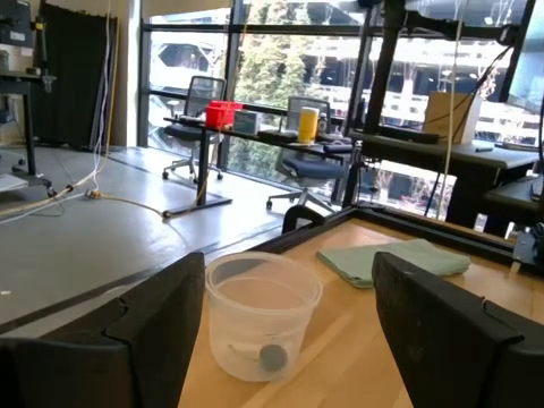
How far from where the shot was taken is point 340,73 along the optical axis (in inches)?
135.55

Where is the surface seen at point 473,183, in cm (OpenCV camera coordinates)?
(52.3, -5.4, 97.3)

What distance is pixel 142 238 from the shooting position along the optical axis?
2468 millimetres

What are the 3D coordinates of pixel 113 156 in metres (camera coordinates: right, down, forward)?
(-1.955, -0.580, 4.443)

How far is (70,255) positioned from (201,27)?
9.865ft

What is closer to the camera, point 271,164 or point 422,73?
point 422,73

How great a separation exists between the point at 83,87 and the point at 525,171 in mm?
4537

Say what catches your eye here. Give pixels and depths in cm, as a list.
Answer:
- cup [257,315]: 28.7 cm

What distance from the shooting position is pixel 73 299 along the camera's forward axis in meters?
1.73

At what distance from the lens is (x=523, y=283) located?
0.61 m

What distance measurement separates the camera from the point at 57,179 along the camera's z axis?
3386mm

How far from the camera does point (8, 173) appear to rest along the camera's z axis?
2.97 m

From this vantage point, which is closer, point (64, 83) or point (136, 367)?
point (136, 367)

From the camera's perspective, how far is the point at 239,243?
261.6cm

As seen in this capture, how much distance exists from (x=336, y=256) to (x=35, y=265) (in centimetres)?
197.9

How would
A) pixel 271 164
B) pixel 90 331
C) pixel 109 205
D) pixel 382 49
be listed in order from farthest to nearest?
pixel 271 164
pixel 109 205
pixel 382 49
pixel 90 331

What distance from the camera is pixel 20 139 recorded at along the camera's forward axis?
11.738 feet

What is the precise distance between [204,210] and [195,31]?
7.412 feet
